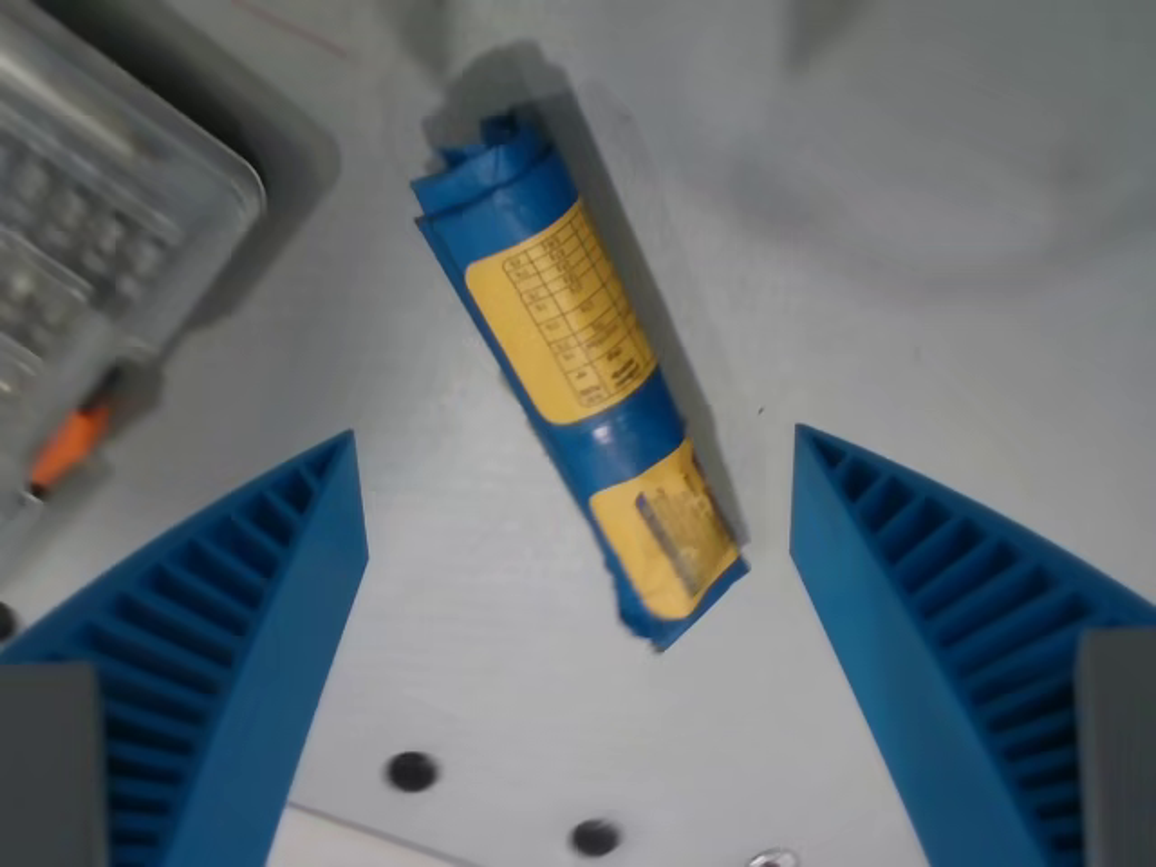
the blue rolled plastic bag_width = 1.5 in.
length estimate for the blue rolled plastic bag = 5.6 in.
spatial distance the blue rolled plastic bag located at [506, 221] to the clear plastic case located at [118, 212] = 3.6 in.
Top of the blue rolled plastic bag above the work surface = 1.1 in.
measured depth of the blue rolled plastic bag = 10.1 in.
